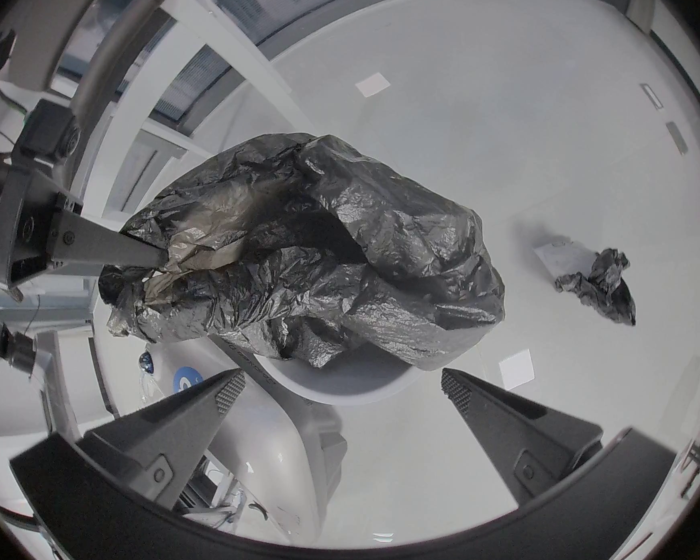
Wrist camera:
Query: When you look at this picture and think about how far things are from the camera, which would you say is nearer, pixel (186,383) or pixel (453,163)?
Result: pixel (186,383)
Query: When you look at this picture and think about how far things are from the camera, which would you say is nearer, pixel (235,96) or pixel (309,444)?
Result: pixel (309,444)
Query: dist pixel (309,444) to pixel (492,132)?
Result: 62.4 cm
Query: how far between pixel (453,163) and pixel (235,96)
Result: 82.9 cm
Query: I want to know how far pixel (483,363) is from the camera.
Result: 32.4 cm
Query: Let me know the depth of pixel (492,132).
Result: 30.2 cm
